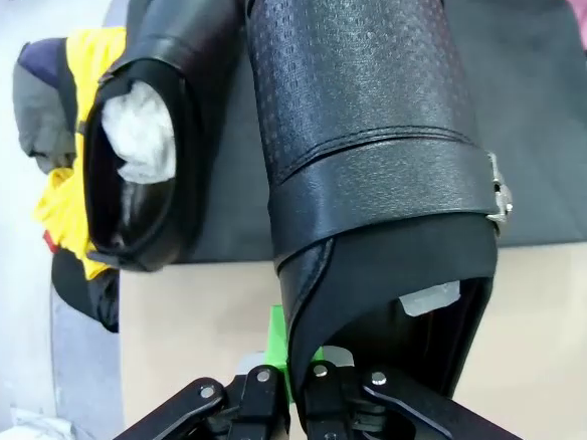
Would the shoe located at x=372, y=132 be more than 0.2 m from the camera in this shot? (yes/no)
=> No
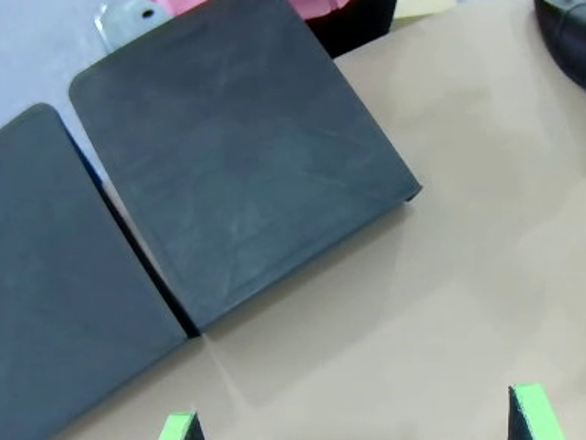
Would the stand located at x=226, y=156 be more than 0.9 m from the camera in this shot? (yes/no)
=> No
